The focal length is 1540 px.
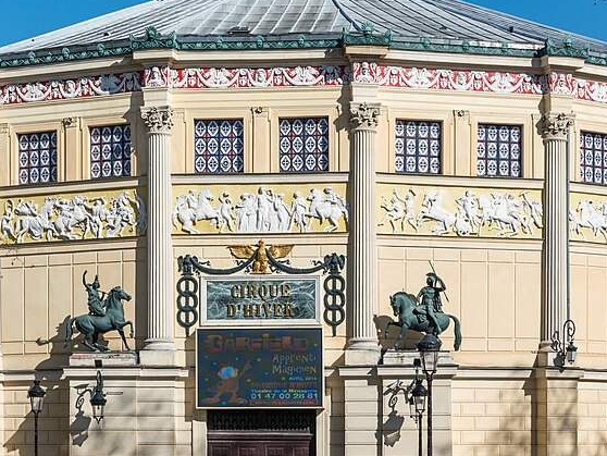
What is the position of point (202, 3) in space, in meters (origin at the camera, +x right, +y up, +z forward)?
(-3.22, 7.18, 49.28)

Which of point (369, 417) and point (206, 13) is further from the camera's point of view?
point (206, 13)

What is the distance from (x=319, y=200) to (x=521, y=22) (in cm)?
1455

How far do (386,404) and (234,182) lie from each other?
24.0 ft

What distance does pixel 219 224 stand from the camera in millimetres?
41310

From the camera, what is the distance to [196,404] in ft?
134

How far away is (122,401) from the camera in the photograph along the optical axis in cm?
3987

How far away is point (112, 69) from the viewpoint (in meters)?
42.3

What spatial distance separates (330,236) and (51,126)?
28.0 ft

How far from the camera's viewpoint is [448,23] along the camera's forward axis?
153 ft

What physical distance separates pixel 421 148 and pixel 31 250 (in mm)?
11210

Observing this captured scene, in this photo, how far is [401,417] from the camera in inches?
1528

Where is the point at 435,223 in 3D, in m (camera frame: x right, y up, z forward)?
(3.59, 0.12, 41.77)

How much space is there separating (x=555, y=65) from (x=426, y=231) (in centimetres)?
586

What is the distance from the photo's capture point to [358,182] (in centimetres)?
4098

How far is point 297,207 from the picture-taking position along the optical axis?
41.2 metres

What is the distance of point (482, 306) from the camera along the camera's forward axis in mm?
42118

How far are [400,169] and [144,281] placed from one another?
7622 millimetres

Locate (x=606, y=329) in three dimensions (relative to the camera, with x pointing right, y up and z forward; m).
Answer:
(8.55, -2.85, 43.36)
